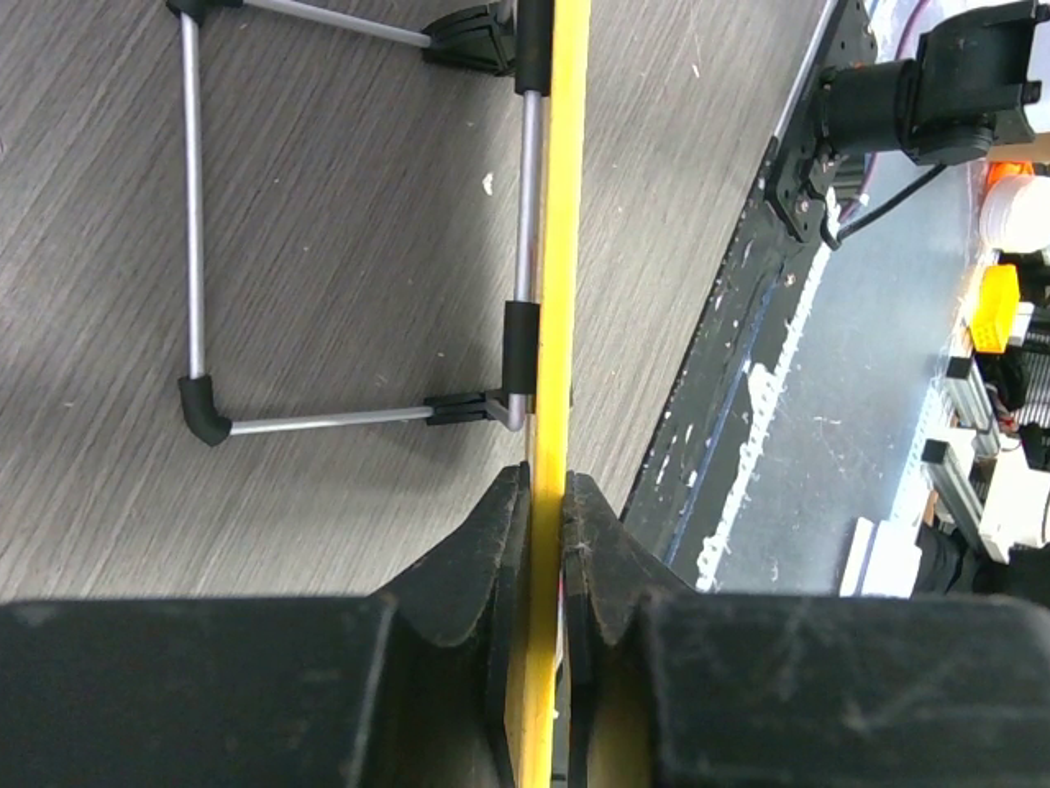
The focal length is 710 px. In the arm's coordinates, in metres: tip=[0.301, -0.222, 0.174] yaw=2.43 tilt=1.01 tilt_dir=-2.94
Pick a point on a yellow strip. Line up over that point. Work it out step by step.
Yellow strip: at (545, 578)
Spot straight below the gripper: (242, 403)
Gap right in the image ≈ -0.018 m (as if seen from straight overhead; perspective puts the point's pixel right of the landing spot)
Gap up in the image ≈ -0.010 m
Image right, in the arm's axes = (cos(yaw), sin(yaw)) = (cos(2.43), sin(2.43)) = (-0.757, 0.653)
Image up, in the arm's axes = (-sin(yaw), cos(yaw)) = (-0.653, -0.757)
Move = gap right × image right + gap up × image up = -0.018 × (-0.757, 0.653) + (-0.010) × (-0.653, -0.757) = (0.020, -0.004) m
Goal = tip + move = (0.301, -0.222) + (0.020, -0.004) = (0.321, -0.226) m
Distance to move = √(0.020² + (-0.004)²) = 0.02040 m
Already lined up (within 0.02 m)? 0.02040 ≥ 0.02, so no
